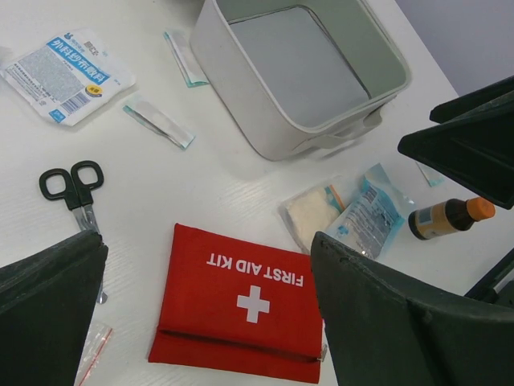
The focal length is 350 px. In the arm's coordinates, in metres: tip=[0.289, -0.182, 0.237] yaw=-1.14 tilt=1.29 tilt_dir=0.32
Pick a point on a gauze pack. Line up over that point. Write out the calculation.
Gauze pack: at (66, 76)
Where the gripper would land: (138, 291)
Gap right in the image ~ -0.102 m
Gap up in the image ~ 0.222 m
Image right, in the arm's axes = (cos(yaw), sin(yaw)) = (cos(-1.14), sin(-1.14)) = (0.418, -0.909)
Image up, in the arm's axes = (-sin(yaw), cos(yaw)) = (0.909, 0.418)
Move = gap right * image right + gap up * image up = -0.102 * (0.418, -0.909) + 0.222 * (0.909, 0.418) = (0.159, 0.186) m
Goal = tip + move = (0.289, -0.182) + (0.159, 0.186) = (0.448, 0.004) m
Distance to move = sqrt(0.159**2 + 0.186**2) = 0.245 m
Lined up to begin with (within 0.02 m)? 0.245 >= 0.02, so no
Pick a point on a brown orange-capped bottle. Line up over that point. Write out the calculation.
Brown orange-capped bottle: at (449, 217)
Where the gripper would land: (138, 291)
Gap right in the image ~ 0.382 m
Gap up in the image ~ 0.104 m
Image right, in the arm's axes = (cos(yaw), sin(yaw)) = (cos(-1.14), sin(-1.14)) = (0.418, -0.909)
Image up, in the arm's axes = (-sin(yaw), cos(yaw)) = (0.909, 0.418)
Move = gap right * image right + gap up * image up = 0.382 * (0.418, -0.909) + 0.104 * (0.909, 0.418) = (0.254, -0.304) m
Goal = tip + move = (0.289, -0.182) + (0.254, -0.304) = (0.543, -0.486) m
Distance to move = sqrt(0.254**2 + (-0.304)**2) = 0.396 m
Lined up to begin with (within 0.02 m)? 0.396 >= 0.02, so no
